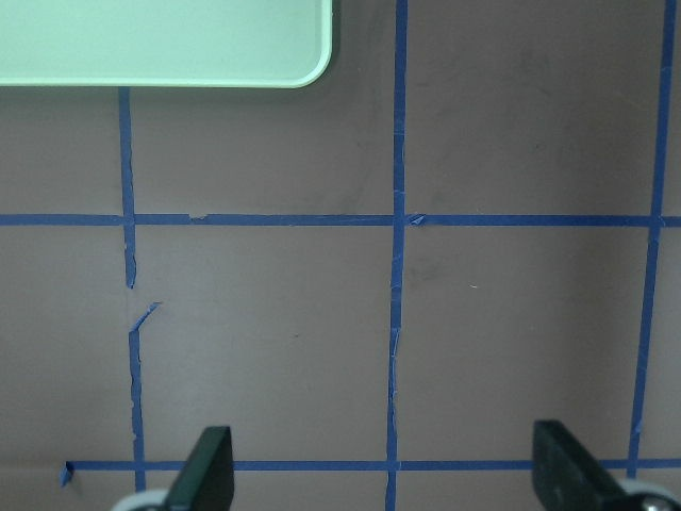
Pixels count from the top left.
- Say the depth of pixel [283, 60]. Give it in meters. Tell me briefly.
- 0.42 metres or so.
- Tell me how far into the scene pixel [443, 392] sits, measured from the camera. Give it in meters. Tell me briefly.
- Approximately 0.47 metres.
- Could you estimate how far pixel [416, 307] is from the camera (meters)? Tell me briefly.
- Close to 0.45 metres.
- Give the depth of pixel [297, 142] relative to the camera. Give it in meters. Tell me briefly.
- Its depth is about 0.43 metres.
